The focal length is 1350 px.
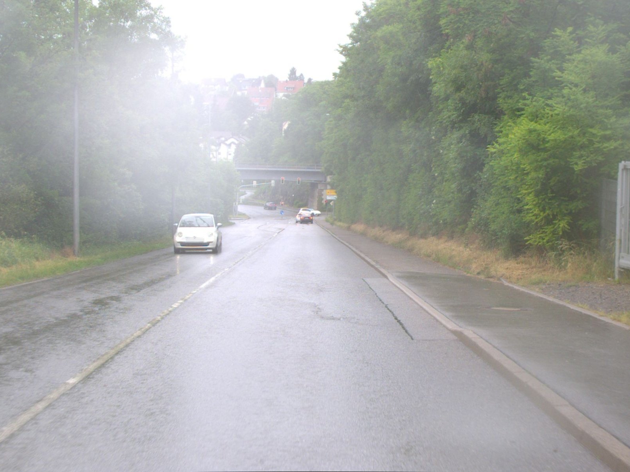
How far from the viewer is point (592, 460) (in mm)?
8244

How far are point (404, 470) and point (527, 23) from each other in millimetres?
25762

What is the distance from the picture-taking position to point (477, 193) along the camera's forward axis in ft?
135

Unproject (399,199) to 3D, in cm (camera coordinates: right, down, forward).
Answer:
(482, -209, 7727)

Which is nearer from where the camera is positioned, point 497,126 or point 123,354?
point 123,354

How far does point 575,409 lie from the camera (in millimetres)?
9585

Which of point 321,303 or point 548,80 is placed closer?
point 321,303

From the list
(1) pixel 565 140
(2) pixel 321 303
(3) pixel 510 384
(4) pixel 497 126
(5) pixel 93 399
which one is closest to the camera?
(5) pixel 93 399

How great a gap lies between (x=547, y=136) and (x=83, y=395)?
1807 cm

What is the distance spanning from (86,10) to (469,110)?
1566cm

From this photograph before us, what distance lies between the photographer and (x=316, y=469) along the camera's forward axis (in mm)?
7925

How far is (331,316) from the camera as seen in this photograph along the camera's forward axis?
18.9m

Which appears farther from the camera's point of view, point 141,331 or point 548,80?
point 548,80

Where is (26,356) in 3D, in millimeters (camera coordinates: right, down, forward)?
(-2953, 1230, 13803)

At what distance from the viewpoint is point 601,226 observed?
28.4 m

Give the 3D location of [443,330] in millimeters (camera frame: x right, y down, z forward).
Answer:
(1595, 1172, 16740)

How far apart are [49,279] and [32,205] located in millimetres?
8845

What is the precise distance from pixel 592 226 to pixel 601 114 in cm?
237

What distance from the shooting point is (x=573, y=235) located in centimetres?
2895

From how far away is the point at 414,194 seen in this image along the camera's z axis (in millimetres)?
65195

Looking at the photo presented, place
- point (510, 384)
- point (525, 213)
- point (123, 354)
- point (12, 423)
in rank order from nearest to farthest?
point (12, 423) → point (510, 384) → point (123, 354) → point (525, 213)

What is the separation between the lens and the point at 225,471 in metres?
7.85

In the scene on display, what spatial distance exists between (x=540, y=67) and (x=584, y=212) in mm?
5476
